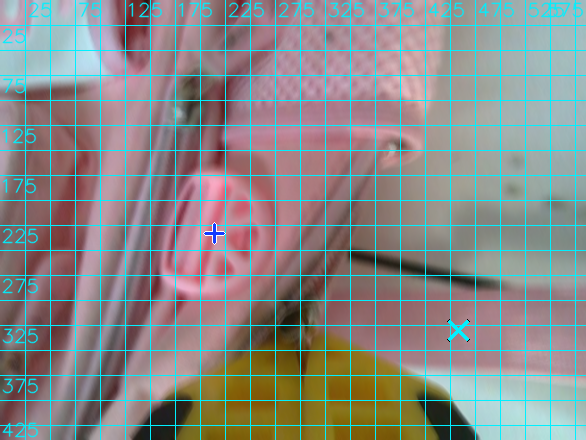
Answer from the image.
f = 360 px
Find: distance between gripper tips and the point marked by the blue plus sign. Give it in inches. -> About 1.5 in straight-line.
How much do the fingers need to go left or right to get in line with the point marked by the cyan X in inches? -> Looks like 1.9 in right.
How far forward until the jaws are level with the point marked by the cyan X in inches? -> 0.6 in ahead.
